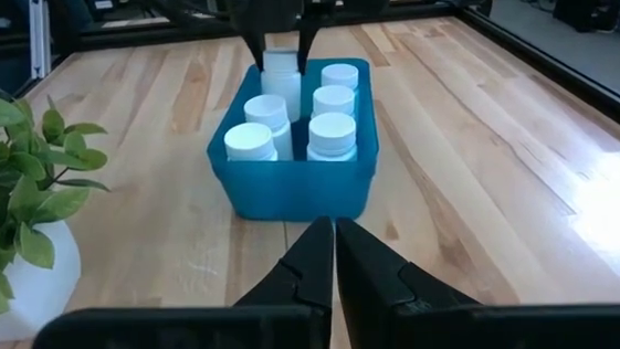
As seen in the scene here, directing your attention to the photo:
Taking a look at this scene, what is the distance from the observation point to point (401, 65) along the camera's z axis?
0.529m

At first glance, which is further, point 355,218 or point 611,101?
point 611,101

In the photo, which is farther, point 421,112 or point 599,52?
point 599,52

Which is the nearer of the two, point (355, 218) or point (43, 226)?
point (43, 226)

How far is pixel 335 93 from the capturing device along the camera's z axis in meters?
0.315

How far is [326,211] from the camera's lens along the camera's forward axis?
0.928ft

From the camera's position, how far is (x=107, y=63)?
1.977 feet

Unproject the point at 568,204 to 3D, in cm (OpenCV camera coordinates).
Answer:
(21.3, 2.5, 29.5)

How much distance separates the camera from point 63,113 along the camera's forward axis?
0.469 m

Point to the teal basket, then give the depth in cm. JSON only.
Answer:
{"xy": [298, 182], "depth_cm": 26.0}

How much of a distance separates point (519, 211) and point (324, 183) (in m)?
0.166

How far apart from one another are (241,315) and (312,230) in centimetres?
6.1

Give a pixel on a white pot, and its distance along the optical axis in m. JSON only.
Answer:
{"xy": [41, 282], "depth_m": 0.214}

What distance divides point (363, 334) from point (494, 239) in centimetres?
23.7

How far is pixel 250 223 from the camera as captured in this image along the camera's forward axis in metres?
0.298

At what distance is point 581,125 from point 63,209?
469 millimetres

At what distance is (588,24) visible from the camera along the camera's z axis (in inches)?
113.15

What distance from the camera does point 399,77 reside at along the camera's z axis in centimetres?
49.7

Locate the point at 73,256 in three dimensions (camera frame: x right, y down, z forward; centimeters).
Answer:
(-16.7, 5.8, 24.8)
